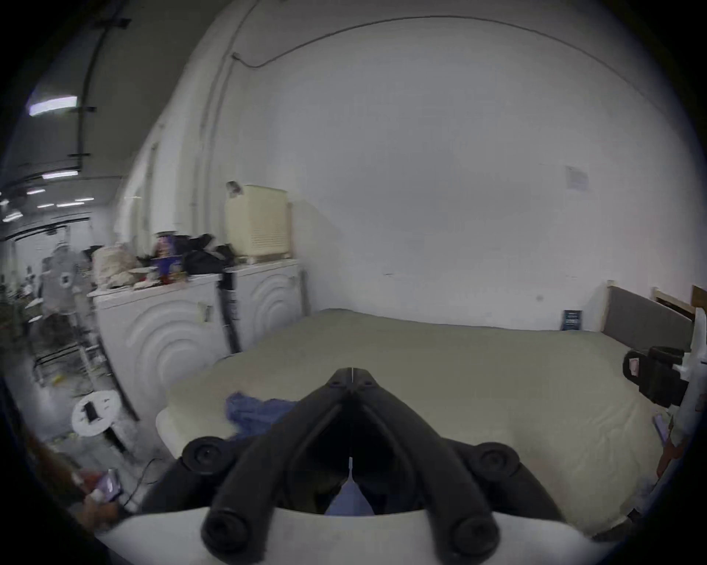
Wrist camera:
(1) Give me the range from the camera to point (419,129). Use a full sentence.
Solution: The camera sees point (419,129) at a depth of 1034 mm.
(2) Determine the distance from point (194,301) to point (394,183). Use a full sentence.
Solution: The distance from point (194,301) to point (394,183) is 1220 mm.
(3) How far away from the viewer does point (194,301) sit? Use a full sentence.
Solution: From the viewpoint of this photo, point (194,301) is 681 mm away.
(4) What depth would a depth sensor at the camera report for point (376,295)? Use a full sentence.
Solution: The camera sees point (376,295) at a depth of 1337 mm.
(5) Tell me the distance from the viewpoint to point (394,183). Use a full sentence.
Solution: The distance from the camera to point (394,183) comes out to 1170 mm.
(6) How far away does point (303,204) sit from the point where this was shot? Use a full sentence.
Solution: The estimated depth of point (303,204) from the camera is 1436 mm.
